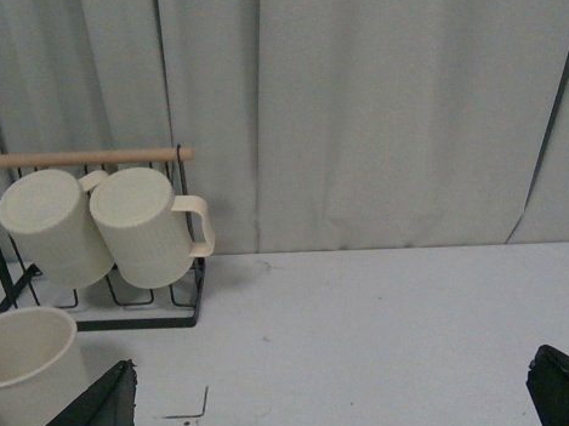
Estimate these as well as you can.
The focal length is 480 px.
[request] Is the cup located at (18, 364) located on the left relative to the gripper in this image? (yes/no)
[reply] Yes.
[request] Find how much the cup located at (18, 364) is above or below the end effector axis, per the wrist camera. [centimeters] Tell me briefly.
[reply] 21.7 cm down in the tool frame.
